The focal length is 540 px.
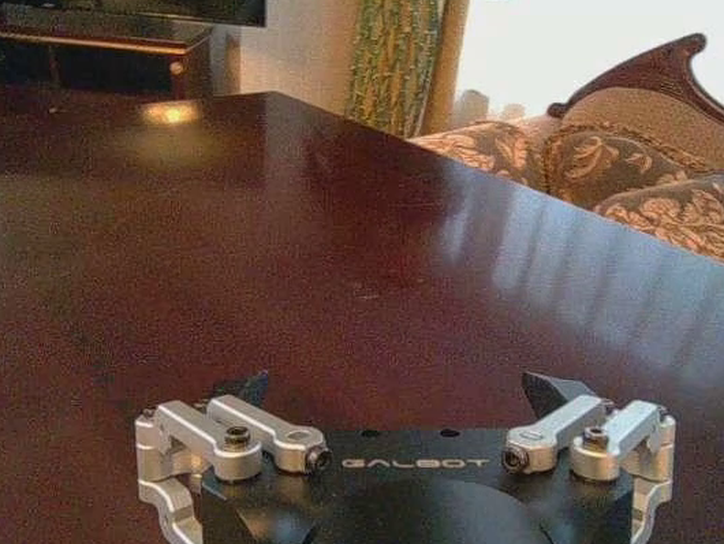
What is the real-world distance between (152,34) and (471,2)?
134.4cm

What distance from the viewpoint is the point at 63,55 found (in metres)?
1.912

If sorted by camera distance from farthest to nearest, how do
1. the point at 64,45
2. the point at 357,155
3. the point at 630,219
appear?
the point at 64,45 → the point at 630,219 → the point at 357,155

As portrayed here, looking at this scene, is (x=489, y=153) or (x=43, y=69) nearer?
(x=489, y=153)

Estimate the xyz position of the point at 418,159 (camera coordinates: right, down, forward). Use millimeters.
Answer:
(56, -112, 527)

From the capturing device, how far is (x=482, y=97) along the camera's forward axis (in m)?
2.470

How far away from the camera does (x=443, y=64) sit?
7.910 feet

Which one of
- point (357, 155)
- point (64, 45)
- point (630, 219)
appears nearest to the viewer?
point (357, 155)

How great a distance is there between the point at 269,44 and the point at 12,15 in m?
0.975

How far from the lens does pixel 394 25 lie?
175.3 cm

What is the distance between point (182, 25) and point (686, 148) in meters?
1.927

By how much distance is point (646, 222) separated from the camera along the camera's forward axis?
1140 mm

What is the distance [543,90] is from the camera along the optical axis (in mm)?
2220

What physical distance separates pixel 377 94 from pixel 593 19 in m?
0.901

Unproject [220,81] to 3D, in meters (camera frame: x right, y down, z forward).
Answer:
(-0.632, -0.855, 2.379)

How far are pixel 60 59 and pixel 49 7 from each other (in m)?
0.206

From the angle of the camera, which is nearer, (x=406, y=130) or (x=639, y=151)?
(x=639, y=151)

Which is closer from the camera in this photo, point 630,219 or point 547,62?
point 630,219

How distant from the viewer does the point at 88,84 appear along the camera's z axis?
197.4cm

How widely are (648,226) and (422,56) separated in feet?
3.425

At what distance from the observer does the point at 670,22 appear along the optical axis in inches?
71.17

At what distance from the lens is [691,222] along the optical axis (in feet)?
3.590

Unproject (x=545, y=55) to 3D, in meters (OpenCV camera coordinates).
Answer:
(0.761, -0.897, 2.166)
